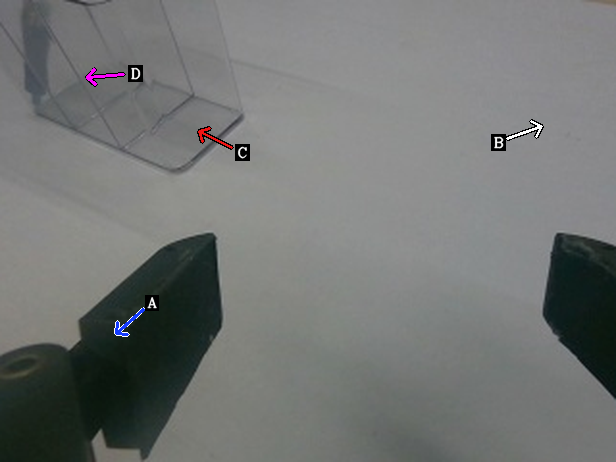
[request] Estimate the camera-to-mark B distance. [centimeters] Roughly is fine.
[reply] 22 centimetres
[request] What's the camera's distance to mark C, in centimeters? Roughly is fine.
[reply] 23 centimetres
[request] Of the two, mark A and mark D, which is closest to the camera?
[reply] mark A
